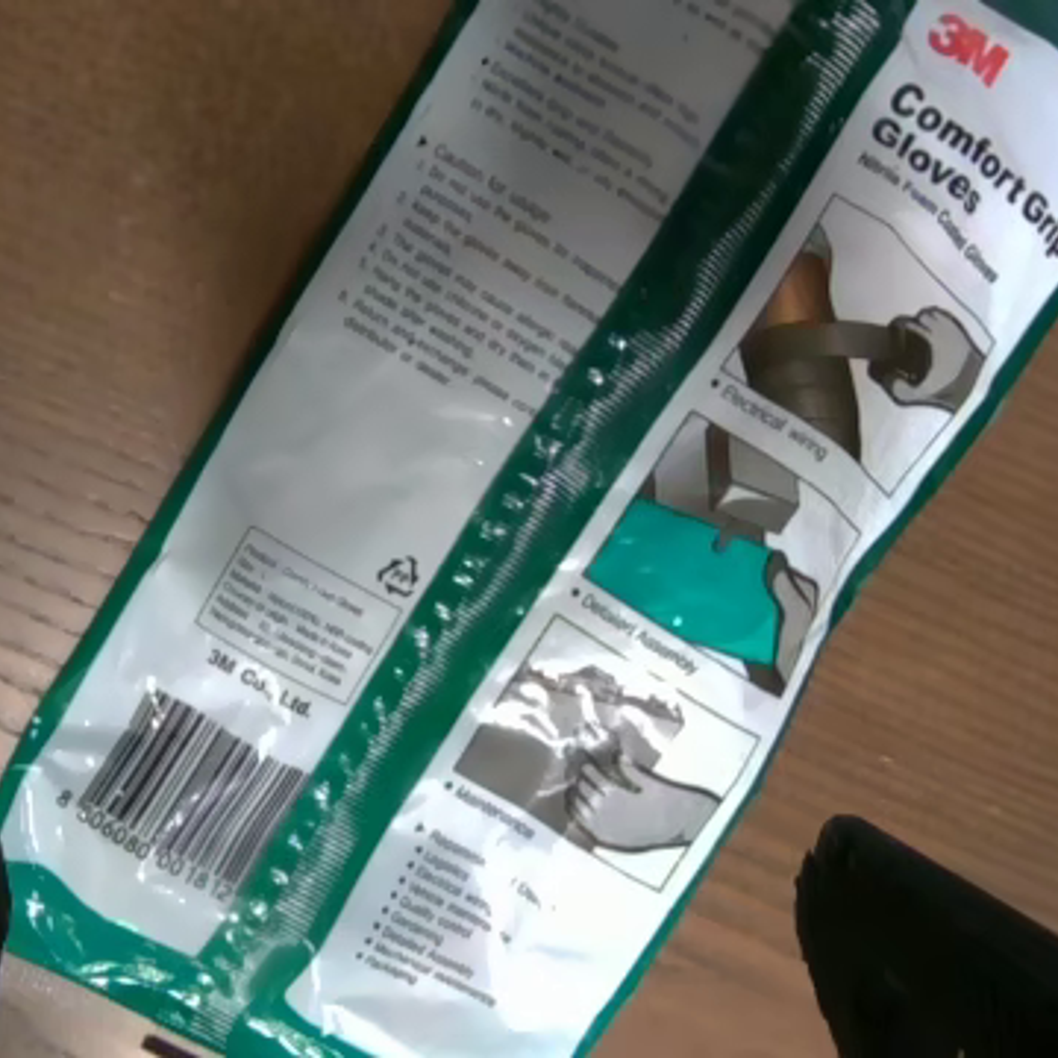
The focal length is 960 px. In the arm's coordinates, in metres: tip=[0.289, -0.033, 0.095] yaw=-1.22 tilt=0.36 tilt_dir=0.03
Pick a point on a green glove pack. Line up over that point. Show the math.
Green glove pack: at (727, 224)
Spot straight below the gripper: (337, 645)
Error right in the picture ≈ 0.072 m
Error up in the picture ≈ 0.081 m
Picture right, in the arm's axes = (cos(yaw), sin(yaw)) = (cos(-1.22), sin(-1.22)) = (0.344, -0.939)
Picture up, in the arm's axes = (-sin(yaw), cos(yaw)) = (0.939, 0.344)
Move = error right · picture right + error up · picture up = 0.072 · (0.344, -0.939) + 0.081 · (0.939, 0.344) = (0.101, -0.040) m
New position = tip + move = (0.289, -0.033) + (0.101, -0.040) = (0.390, -0.073) m
Length of the move = √(0.101² + (-0.040)²) = 0.109 m
Already lined up (within 0.02 m)? 0.109 ≥ 0.02, so no
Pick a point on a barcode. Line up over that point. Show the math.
Barcode: at (186, 797)
Spot straight below the gripper: (337, 645)
Error right in the picture ≈ -0.031 m
Error up in the picture ≈ -0.031 m
Picture right, in the arm's axes = (cos(yaw), sin(yaw)) = (cos(-1.22), sin(-1.22)) = (0.344, -0.939)
Picture up, in the arm's axes = (-sin(yaw), cos(yaw)) = (0.939, 0.344)
Move = error right · picture right + error up · picture up = -0.031 · (0.344, -0.939) + (-0.031) · (0.939, 0.344) = (-0.040, 0.018) m
New position = tip + move = (0.289, -0.033) + (-0.040, 0.018) = (0.249, -0.015) m
Length of the move = √((-0.040)² + 0.018²) = 0.044 m
Already lined up (within 0.02 m)? 0.044 ≥ 0.02, so no
